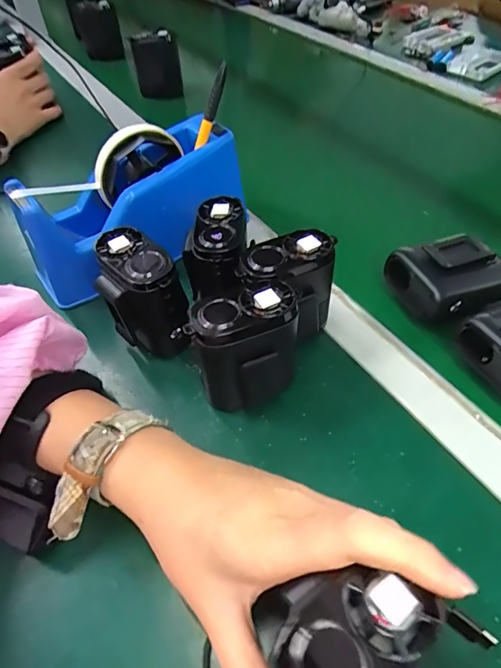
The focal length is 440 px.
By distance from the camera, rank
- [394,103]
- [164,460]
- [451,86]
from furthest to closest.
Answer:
[394,103] → [451,86] → [164,460]

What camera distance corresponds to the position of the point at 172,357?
0.348 m

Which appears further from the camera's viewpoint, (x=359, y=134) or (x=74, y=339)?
(x=359, y=134)

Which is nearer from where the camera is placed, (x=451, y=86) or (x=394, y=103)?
(x=451, y=86)

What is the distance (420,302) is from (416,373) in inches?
2.50

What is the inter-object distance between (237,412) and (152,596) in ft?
0.397

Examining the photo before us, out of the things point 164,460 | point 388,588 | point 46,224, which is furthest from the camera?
point 46,224

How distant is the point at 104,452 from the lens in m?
0.216

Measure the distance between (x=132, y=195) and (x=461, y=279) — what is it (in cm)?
27.6

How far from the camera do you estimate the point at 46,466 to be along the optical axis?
24.0 cm

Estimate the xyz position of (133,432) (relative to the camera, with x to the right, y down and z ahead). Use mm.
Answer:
(-62, 52, 233)

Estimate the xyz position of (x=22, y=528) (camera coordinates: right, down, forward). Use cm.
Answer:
(-12.3, 10.5, 23.8)

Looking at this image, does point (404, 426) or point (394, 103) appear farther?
point (394, 103)

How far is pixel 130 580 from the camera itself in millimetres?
247

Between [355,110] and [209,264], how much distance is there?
0.702m

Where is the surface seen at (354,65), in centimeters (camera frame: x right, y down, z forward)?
(21.1, -54.4, 89.5)

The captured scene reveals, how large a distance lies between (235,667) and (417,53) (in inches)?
37.26

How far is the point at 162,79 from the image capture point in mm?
751

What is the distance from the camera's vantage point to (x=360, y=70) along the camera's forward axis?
895 mm

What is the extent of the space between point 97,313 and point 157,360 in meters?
0.084

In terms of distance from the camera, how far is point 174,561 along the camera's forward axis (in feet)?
0.640

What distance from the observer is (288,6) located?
105.7cm

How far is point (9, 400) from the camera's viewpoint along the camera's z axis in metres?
0.226
